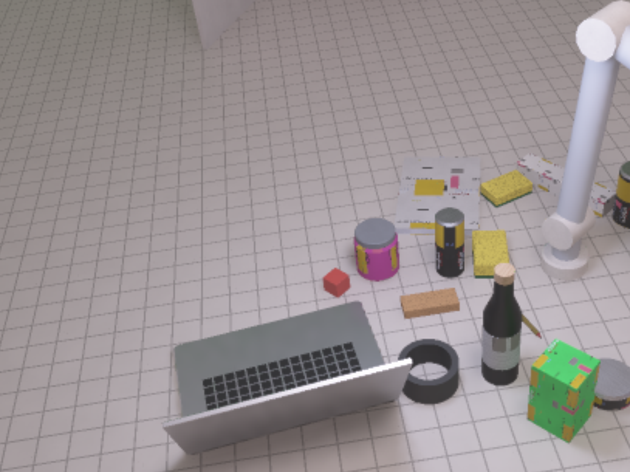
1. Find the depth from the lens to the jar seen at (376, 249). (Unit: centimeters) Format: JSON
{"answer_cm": 149}
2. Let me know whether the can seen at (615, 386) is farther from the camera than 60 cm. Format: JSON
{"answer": true}
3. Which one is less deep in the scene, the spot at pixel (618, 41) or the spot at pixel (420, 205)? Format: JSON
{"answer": "spot at pixel (618, 41)"}
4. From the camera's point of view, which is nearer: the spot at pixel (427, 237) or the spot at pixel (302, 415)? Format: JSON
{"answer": "spot at pixel (302, 415)"}
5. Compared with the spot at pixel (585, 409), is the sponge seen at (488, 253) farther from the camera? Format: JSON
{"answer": true}
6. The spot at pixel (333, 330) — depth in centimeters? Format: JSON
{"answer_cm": 144}
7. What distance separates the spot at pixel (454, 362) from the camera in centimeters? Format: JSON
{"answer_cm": 131}
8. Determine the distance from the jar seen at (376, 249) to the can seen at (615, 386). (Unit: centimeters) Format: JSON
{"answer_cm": 47}
